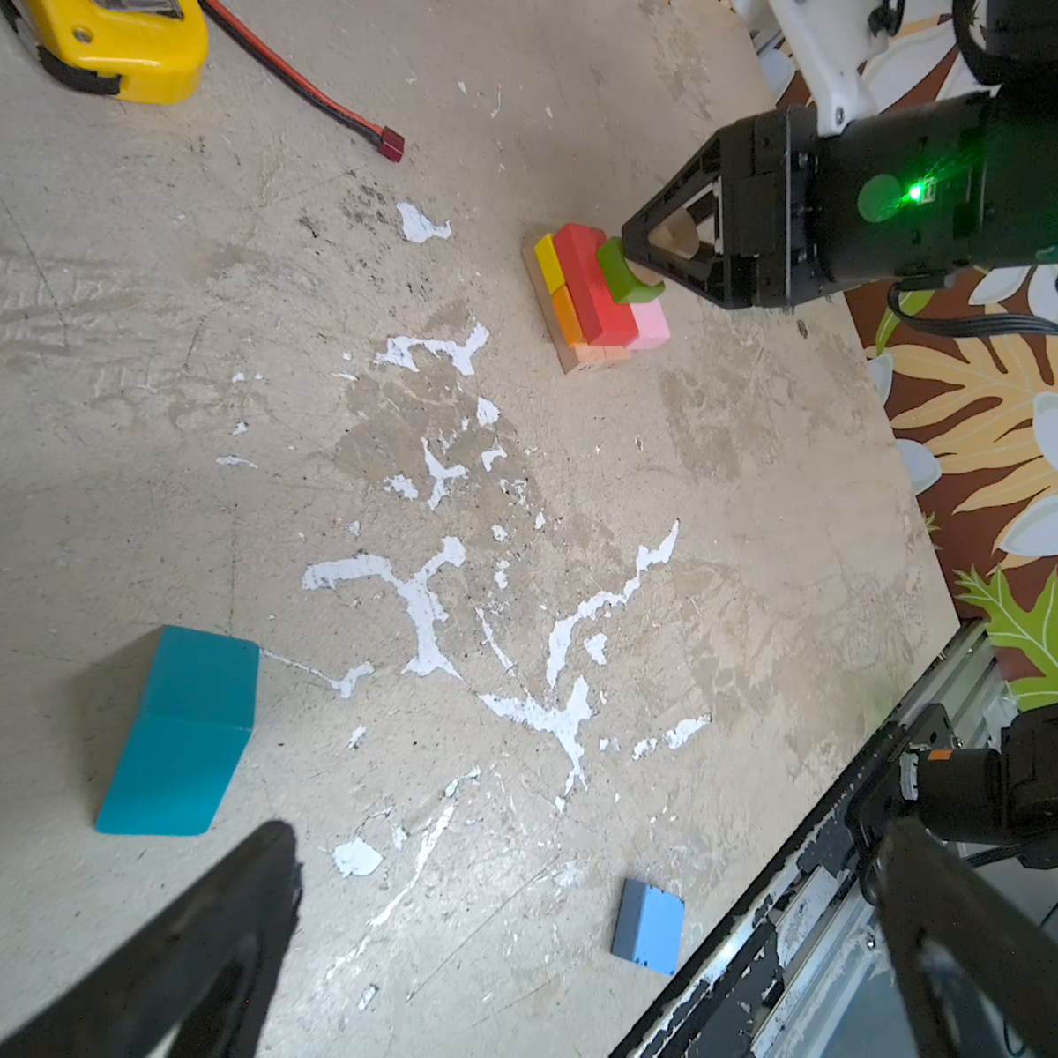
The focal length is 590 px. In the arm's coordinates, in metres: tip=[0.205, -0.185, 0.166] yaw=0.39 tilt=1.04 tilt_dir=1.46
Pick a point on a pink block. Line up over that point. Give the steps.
Pink block: at (649, 314)
Where the gripper would land: (295, 826)
Gap right in the image ≈ 0.135 m
Gap up in the image ≈ 0.246 m
Image right, in the arm's axes = (cos(yaw), sin(yaw)) = (cos(0.39), sin(0.39)) = (0.925, 0.380)
Image up, in the arm's axes = (-sin(yaw), cos(yaw)) = (-0.380, 0.925)
Move = gap right · image right + gap up · image up = 0.135 · (0.925, 0.380) + 0.246 · (-0.380, 0.925) = (0.031, 0.279) m
Goal = tip + move = (0.205, -0.185) + (0.031, 0.279) = (0.236, 0.094) m
Distance to move = √(0.031² + 0.279²) = 0.281 m
Lined up before the move (within 0.02 m)? 0.281 ≥ 0.02, so no
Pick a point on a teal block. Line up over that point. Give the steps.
Teal block: at (190, 733)
Where the gripper would land: (295, 826)
Gap right in the image ≈ -0.041 m
Gap up in the image ≈ 0.024 m
Image right, in the arm's axes = (cos(yaw), sin(yaw)) = (cos(0.39), sin(0.39)) = (0.925, 0.380)
Image up, in the arm's axes = (-sin(yaw), cos(yaw)) = (-0.380, 0.925)
Move = gap right · image right + gap up · image up = -0.041 · (0.925, 0.380) + 0.024 · (-0.380, 0.925) = (-0.047, 0.007) m
Goal = tip + move = (0.205, -0.185) + (-0.047, 0.007) = (0.158, -0.178) m
Distance to move = √((-0.047)² + 0.007²) = 0.048 m
Lined up before the move (within 0.02 m)? 0.048 ≥ 0.02, so no
